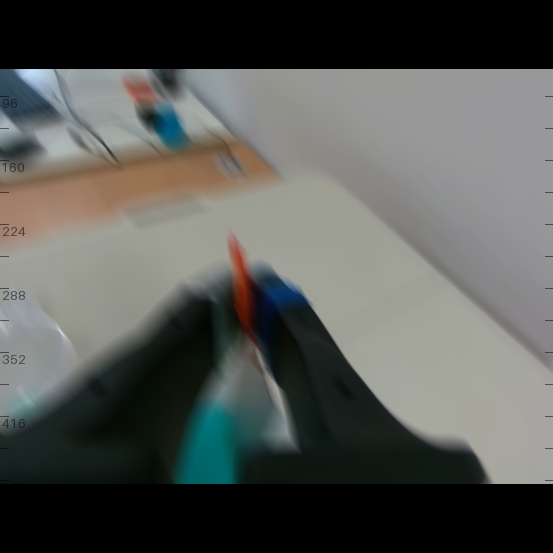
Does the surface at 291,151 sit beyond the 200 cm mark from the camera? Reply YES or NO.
NO
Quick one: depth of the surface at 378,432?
5.6 cm
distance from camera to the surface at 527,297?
50.7 cm
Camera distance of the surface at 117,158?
84.3 cm
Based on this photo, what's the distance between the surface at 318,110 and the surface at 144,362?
74.7 cm
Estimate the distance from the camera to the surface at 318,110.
71.3 cm
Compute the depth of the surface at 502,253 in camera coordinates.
51.1 cm
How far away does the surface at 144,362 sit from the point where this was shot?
7.1 cm
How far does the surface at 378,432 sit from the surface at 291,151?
85.1 cm
